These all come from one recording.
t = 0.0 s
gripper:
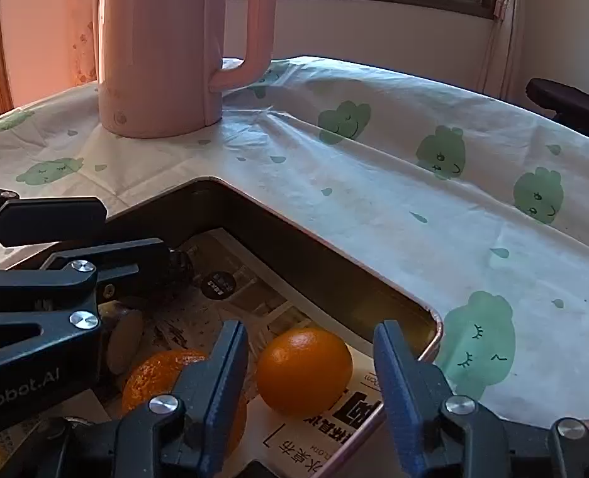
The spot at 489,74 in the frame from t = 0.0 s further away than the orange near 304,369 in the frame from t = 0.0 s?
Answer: yes
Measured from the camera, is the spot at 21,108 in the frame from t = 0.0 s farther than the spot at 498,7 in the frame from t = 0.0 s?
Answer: no
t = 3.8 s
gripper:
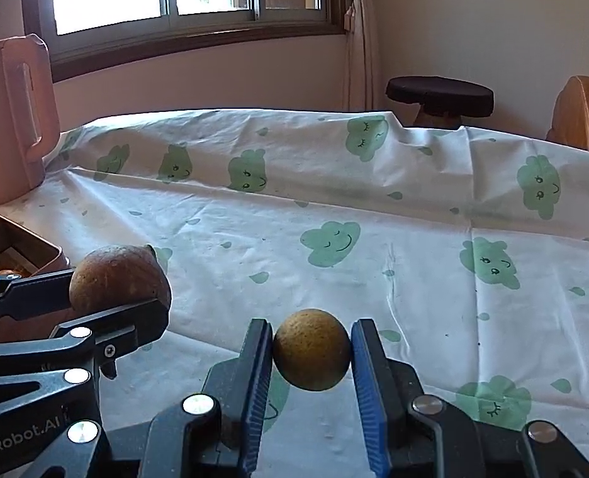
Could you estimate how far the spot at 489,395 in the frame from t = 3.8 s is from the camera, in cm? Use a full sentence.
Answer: The camera is separated from the spot at 489,395 in the frame from t = 3.8 s by 16.6 cm.
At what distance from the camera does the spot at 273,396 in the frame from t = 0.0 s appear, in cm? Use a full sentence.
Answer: Seen from the camera, the spot at 273,396 in the frame from t = 0.0 s lies at a depth of 12.1 cm.
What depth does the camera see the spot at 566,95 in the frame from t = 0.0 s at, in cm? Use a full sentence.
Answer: The camera sees the spot at 566,95 in the frame from t = 0.0 s at a depth of 149.1 cm.
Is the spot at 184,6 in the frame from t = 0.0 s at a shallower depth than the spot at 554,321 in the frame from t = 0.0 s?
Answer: no
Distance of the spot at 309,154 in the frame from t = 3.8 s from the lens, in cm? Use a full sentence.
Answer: Relative to the camera, the spot at 309,154 in the frame from t = 3.8 s sits at a depth of 37.2 cm.
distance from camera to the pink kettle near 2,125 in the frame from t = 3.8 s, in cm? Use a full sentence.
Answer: From the lens, the pink kettle near 2,125 in the frame from t = 3.8 s is about 37.4 cm away.
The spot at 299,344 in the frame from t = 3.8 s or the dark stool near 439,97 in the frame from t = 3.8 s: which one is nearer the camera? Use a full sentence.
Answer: Of the spot at 299,344 in the frame from t = 3.8 s and the dark stool near 439,97 in the frame from t = 3.8 s, nearest the camera position is the spot at 299,344 in the frame from t = 3.8 s.
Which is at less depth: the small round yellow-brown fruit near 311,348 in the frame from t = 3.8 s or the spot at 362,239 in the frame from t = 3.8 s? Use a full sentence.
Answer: Of the small round yellow-brown fruit near 311,348 in the frame from t = 3.8 s and the spot at 362,239 in the frame from t = 3.8 s, the shallower in depth is the small round yellow-brown fruit near 311,348 in the frame from t = 3.8 s.
